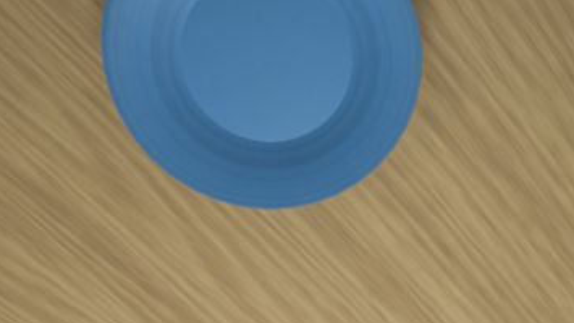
Depth-wise, which is further back, the plate at pixel [262, 57] or the surface at [57, 281]? Reply in plain English.
I'd go with the surface at [57, 281].
Which is nearer to us in this shot, the surface at [10, 213] or the surface at [498, 57]? Reply in plain English.
The surface at [498, 57] is closer.
What is the depth value of the surface at [83, 49]? (Unit: cm) Reply in plain English.
35.4 cm, roughly.
